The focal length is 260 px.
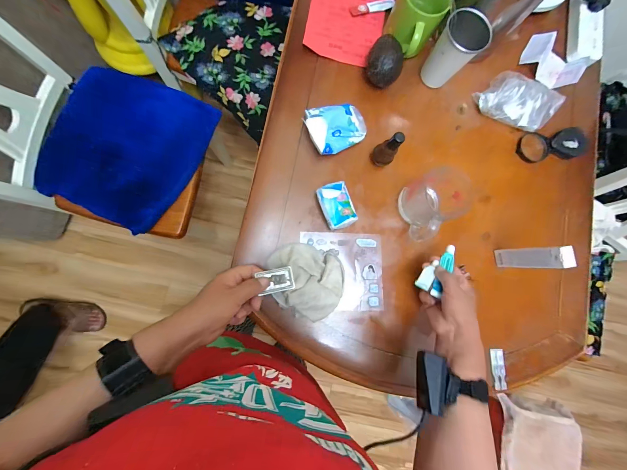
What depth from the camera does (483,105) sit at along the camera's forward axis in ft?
1.727

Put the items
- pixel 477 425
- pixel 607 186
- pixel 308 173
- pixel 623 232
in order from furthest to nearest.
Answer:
pixel 623 232 → pixel 607 186 → pixel 308 173 → pixel 477 425

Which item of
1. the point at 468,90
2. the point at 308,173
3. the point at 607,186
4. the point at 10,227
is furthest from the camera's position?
the point at 10,227

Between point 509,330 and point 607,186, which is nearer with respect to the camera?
point 509,330

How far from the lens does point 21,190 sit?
685mm

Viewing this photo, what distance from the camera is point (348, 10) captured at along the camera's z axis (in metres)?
0.520

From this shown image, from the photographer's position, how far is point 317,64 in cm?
50.6

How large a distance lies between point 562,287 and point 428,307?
31.1 centimetres

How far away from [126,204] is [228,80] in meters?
0.473

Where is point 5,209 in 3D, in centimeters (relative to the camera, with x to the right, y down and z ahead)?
(-105.5, -8.8, 90.3)

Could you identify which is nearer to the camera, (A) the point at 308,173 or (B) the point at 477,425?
(B) the point at 477,425

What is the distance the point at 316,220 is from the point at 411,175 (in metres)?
0.197

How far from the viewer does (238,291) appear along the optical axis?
0.337m

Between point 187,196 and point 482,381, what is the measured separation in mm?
797

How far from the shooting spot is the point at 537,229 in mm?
530

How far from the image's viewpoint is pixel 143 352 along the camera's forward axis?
0.918ft

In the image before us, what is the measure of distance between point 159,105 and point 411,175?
68.2 centimetres

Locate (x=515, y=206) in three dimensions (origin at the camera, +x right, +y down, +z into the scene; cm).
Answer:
(40.7, -5.7, 53.2)

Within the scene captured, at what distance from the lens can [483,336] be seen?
50.8 cm

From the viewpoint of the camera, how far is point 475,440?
306 millimetres

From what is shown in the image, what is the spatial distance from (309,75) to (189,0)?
0.684 m

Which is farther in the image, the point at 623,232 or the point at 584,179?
the point at 623,232

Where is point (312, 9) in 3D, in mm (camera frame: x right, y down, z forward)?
(-2, -438, 511)
